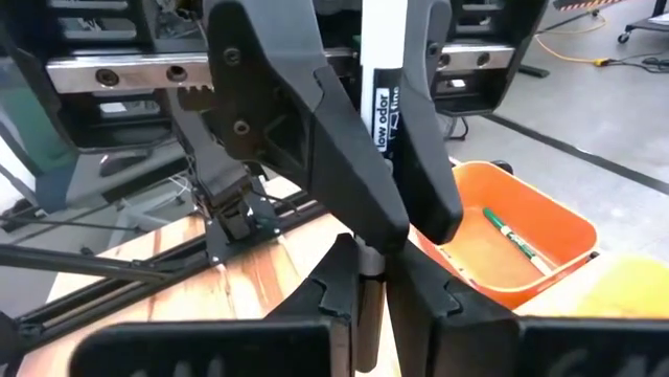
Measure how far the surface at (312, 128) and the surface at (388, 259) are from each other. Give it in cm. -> 3.9 cm
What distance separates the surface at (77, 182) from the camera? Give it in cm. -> 80.8 cm
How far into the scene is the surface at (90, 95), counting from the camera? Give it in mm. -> 118 mm
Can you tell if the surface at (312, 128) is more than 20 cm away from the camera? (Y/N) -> N
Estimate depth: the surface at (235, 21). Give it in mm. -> 94 mm
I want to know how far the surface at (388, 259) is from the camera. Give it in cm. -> 8.9 cm
